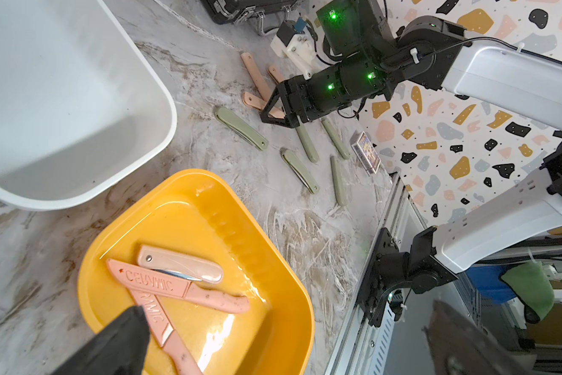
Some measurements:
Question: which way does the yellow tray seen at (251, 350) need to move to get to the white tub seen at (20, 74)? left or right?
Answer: Left

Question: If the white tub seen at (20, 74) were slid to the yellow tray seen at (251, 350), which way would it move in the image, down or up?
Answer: Down

